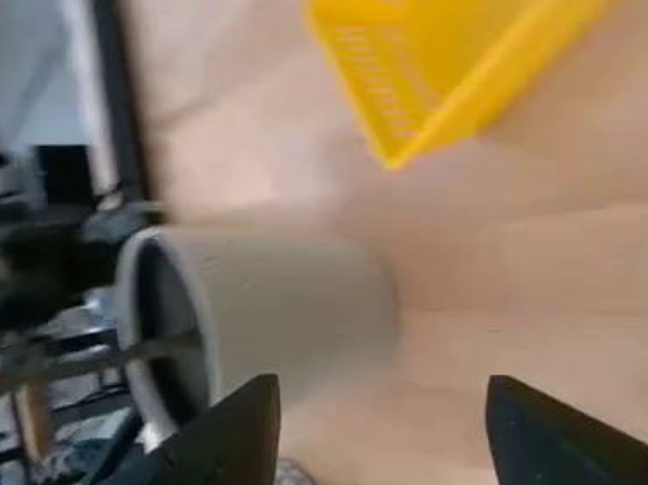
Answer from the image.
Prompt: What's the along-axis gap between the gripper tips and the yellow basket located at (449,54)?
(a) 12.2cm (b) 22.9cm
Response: (b)

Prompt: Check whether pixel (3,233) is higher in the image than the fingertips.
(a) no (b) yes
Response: (b)

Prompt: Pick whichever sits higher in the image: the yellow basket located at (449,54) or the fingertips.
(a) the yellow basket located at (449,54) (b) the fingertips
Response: (a)

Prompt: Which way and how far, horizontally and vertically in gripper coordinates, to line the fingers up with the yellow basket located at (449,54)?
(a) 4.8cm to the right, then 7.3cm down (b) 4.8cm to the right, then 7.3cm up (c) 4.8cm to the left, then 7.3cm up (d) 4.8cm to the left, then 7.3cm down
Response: (b)

